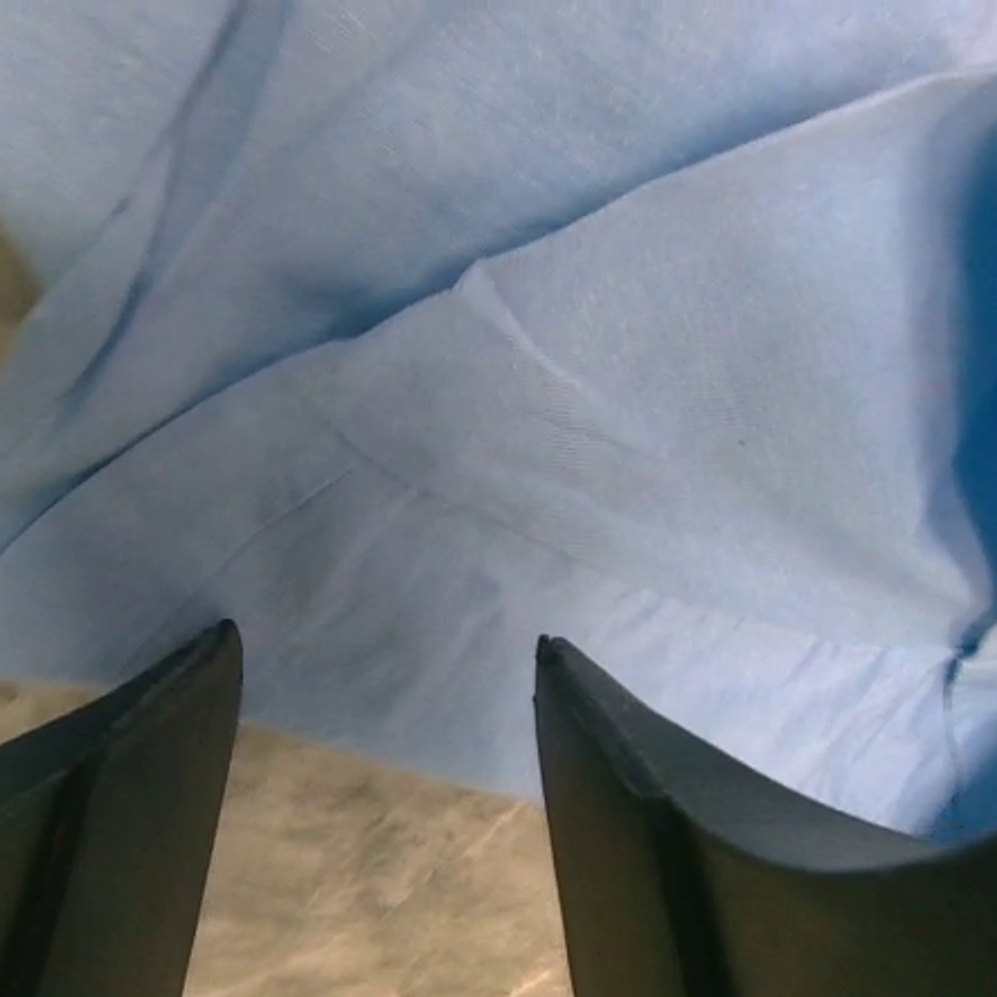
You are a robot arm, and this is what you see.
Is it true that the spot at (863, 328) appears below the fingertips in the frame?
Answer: No
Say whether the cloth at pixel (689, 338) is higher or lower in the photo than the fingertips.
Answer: Higher
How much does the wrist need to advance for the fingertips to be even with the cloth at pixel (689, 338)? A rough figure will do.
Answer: Approximately 4 centimetres
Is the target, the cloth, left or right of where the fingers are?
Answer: Right
